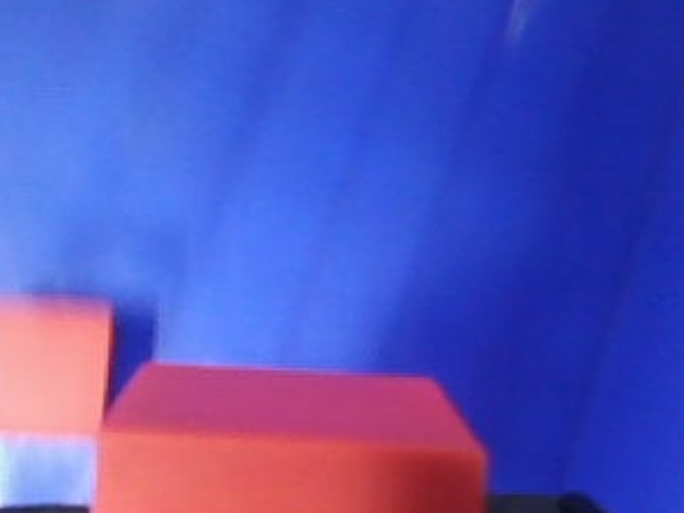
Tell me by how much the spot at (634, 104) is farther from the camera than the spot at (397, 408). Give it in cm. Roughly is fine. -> About 25 cm.
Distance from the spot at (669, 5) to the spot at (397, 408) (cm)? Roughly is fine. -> Just about 29 cm.
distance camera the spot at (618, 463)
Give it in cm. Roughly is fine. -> Approximately 33 cm.
